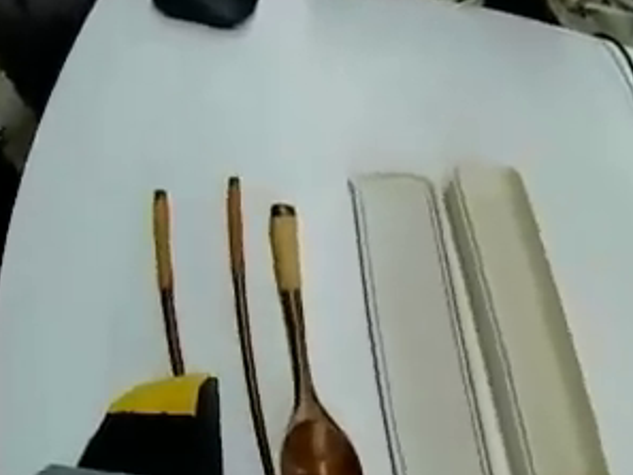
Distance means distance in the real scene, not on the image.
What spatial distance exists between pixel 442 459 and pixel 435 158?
20.6 centimetres

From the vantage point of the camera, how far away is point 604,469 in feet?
0.68

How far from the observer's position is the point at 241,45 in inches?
13.29

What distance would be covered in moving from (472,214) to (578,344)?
11.9cm

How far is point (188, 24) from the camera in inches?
13.41

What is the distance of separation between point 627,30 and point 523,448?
251.1 cm

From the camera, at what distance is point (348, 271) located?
10.62 inches

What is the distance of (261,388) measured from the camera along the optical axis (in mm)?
234

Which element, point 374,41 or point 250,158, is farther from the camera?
point 374,41

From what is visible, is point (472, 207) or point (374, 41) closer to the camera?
point (472, 207)

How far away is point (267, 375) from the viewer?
0.24 m

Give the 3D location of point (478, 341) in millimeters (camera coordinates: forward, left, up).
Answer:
(258, -96, -66)

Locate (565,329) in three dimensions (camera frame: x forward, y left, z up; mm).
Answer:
(245, -150, -61)

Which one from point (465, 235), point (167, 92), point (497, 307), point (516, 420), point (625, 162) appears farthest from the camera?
point (625, 162)

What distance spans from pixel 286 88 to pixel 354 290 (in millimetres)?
160

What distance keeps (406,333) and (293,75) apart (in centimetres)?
20.7

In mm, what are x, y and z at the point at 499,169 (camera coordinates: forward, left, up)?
(296, -128, 47)

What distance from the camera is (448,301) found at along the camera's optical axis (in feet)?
0.88

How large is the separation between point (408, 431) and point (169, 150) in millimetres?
226

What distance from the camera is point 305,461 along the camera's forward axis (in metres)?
0.20

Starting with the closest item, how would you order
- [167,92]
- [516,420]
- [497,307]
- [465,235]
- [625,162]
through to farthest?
[516,420], [497,307], [465,235], [167,92], [625,162]

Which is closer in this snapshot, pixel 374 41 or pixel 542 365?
pixel 542 365

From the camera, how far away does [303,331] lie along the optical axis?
0.805 feet
